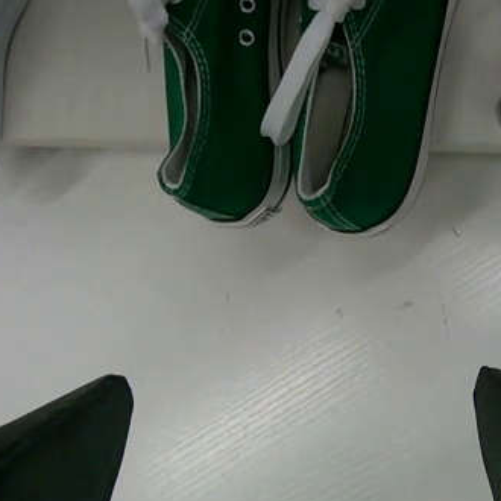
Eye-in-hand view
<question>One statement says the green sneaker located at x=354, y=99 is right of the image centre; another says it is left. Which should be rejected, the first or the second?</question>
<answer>the second</answer>
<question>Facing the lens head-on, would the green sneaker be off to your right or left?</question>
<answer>left</answer>
